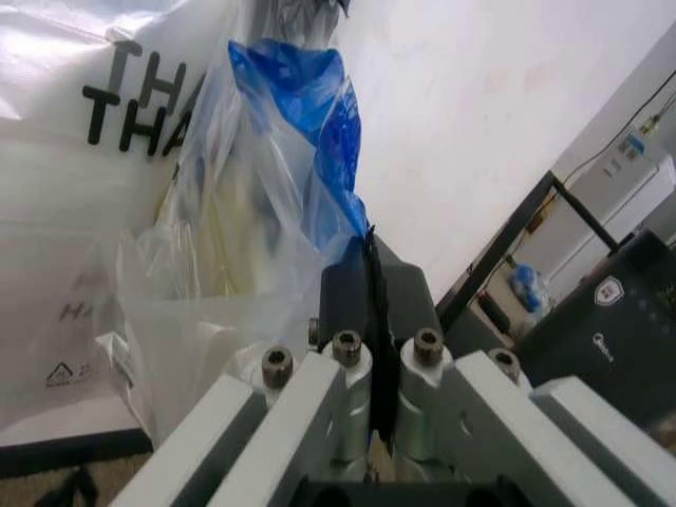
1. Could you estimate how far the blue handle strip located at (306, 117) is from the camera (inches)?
5in
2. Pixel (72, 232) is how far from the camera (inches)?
9in
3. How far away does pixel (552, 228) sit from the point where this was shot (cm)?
262cm
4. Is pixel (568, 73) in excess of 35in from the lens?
no
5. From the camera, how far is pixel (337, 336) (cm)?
9cm
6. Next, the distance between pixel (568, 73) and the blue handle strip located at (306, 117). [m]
0.46m
